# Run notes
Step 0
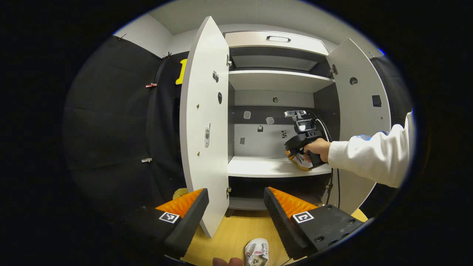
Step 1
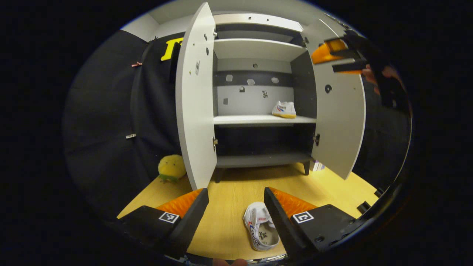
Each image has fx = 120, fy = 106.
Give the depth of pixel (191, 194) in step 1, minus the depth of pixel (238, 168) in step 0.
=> -354 mm
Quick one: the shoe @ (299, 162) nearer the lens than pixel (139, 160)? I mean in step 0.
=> yes
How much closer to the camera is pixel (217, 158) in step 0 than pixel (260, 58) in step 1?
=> 281 mm
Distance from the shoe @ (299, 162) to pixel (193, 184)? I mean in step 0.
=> approx. 416 mm
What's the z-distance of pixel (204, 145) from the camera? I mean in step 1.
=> approx. 337 mm
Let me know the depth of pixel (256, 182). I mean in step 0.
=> approx. 661 mm
